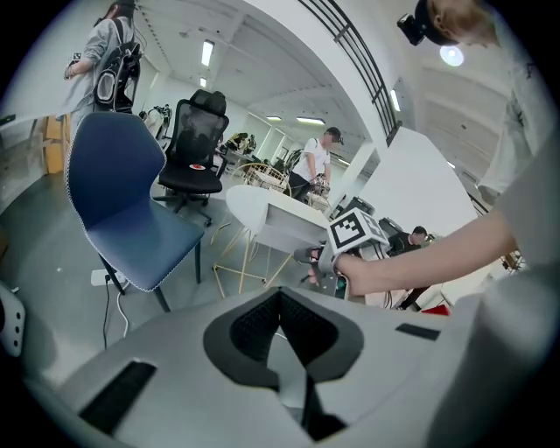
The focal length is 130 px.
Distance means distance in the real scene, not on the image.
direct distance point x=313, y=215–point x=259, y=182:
165.6 centimetres.
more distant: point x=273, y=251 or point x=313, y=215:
Point x=273, y=251.
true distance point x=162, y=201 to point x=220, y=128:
91.5 centimetres.
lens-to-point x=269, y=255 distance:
132.4 centimetres.
